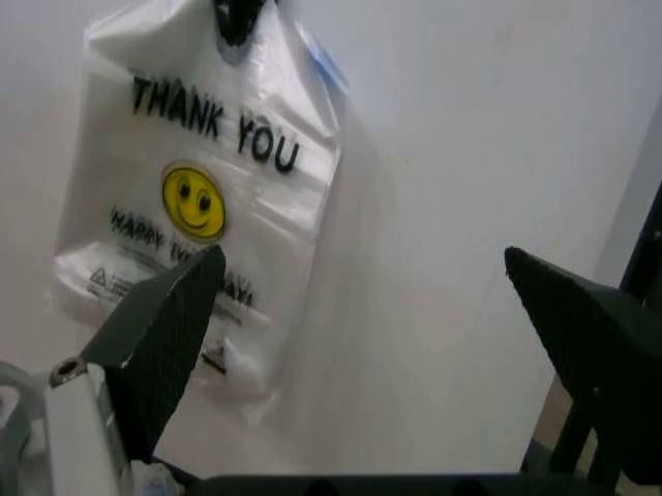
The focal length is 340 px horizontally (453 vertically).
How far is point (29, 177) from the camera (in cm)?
47.6
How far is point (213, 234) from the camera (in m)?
0.419
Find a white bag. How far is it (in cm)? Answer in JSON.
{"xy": [208, 145], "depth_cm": 42.4}
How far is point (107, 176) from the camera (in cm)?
42.6
